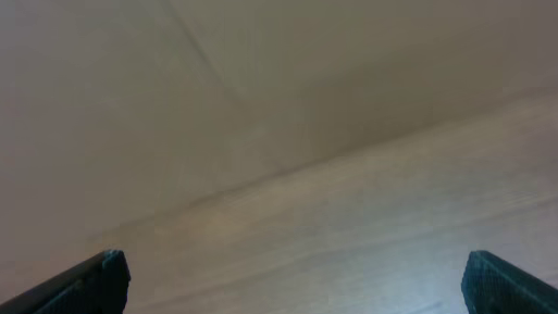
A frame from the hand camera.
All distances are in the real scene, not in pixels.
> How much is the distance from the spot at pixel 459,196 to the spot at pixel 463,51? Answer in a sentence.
The 3D distance between the spot at pixel 459,196 and the spot at pixel 463,51 comes to 196 mm.
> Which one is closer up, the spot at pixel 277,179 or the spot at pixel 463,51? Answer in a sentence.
In this photo, of the spot at pixel 277,179 and the spot at pixel 463,51, the one closer to the camera is the spot at pixel 463,51.
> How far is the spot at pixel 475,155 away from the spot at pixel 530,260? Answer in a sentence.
The 3D distance between the spot at pixel 475,155 and the spot at pixel 530,260 comes to 156 mm.
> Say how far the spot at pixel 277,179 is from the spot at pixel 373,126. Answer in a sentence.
distance from the spot at pixel 277,179 to the spot at pixel 373,126 is roughly 190 mm
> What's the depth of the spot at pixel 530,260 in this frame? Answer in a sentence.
From the look of it, the spot at pixel 530,260 is 413 mm from the camera.
